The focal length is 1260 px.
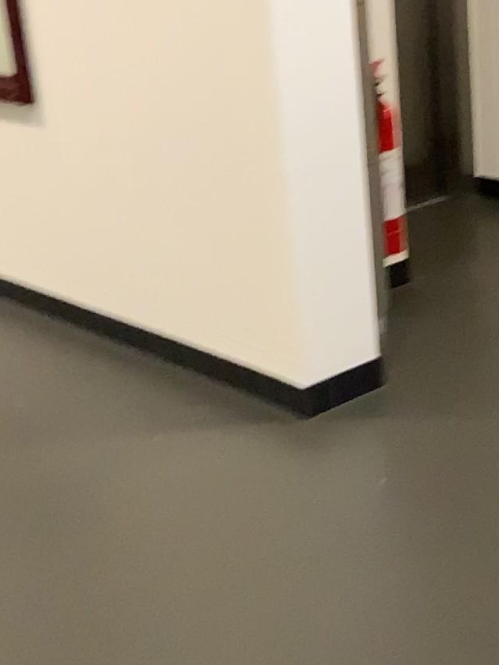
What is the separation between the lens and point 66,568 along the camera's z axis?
2977mm

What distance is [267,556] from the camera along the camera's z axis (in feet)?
9.63

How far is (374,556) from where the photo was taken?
289 cm

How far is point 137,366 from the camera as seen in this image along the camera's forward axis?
4.14m

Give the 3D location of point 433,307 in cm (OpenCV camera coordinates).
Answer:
(65, -9, 443)

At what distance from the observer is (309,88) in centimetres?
340

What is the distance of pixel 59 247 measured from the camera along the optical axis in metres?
4.36

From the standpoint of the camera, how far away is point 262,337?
3.57 meters

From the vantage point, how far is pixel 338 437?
11.5ft

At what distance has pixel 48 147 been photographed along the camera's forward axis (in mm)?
4228
